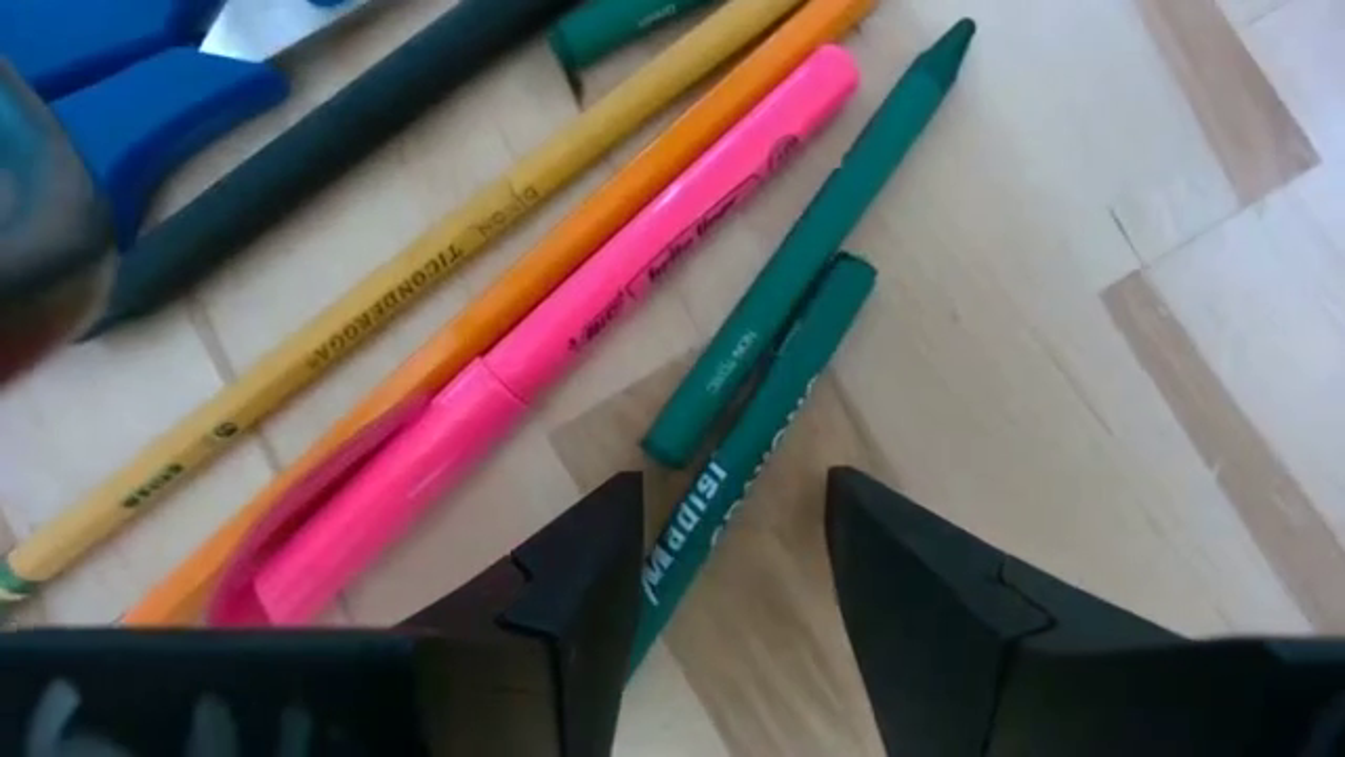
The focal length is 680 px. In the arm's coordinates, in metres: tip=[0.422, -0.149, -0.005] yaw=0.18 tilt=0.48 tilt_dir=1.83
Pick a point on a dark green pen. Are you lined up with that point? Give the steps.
Dark green pen: pixel (740, 467)
Spot straight below the gripper: (740, 504)
Gap right in the image ≈ 0.000 m
Gap up in the image ≈ 0.006 m
Image right, in the arm's axes = (cos(yaw), sin(yaw)) = (cos(0.18), sin(0.18)) = (0.984, 0.179)
Image up, in the arm's axes = (-sin(yaw), cos(yaw)) = (-0.179, 0.984)
Move = gap right × image right + gap up × image up = 0.000 × (0.984, 0.179) + 0.006 × (-0.179, 0.984) = (-0.001, 0.006) m
Goal = tip + move = (0.422, -0.149) + (-0.001, 0.006) = (0.421, -0.143) m
Distance to move = √((-0.001)² + 0.006²) = 0.006 m
Lined up (within 0.02 m)? 0.006 < 0.02, so yes
